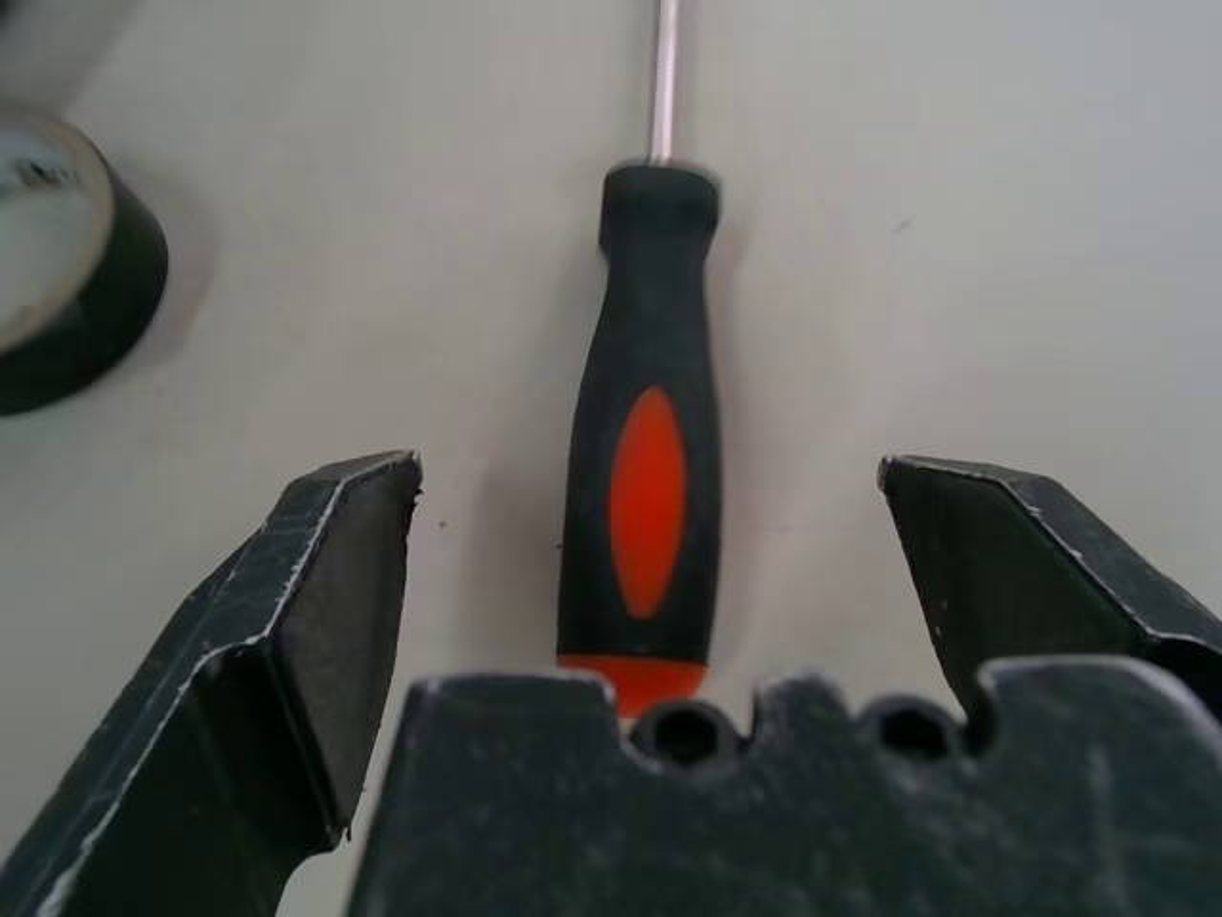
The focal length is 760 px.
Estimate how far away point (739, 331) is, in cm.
13.3
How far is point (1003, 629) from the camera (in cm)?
7.5
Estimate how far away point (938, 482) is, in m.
0.09
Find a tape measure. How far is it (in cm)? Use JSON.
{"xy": [83, 247], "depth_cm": 12.6}
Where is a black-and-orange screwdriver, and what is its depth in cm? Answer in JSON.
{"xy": [642, 507], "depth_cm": 11.6}
